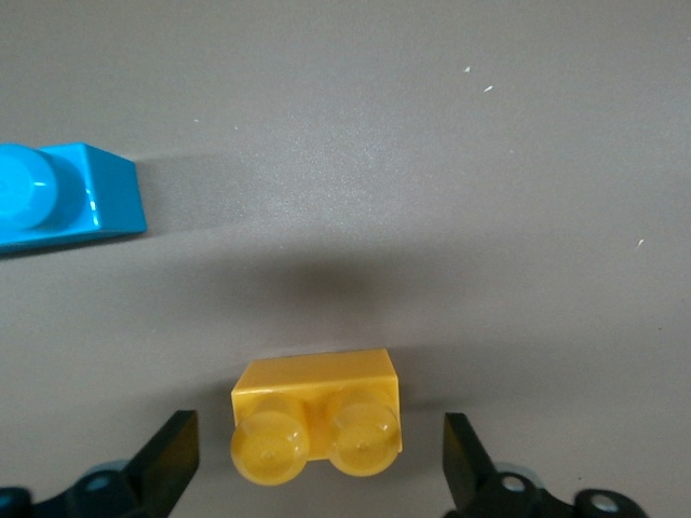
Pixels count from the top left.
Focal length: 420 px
Prompt: If a sheet slid horizontally across the camera's lens and covered the yellow block at pixel <310, 407> before the blue brick at pixel <68, 193>, which side did it come in from, left or right?
Response: right

Prompt: To push the yellow block at pixel <310, 407> closer to the blue brick at pixel <68, 193>, which way in the camera image should the gripper shove it, left or right?
Response: left

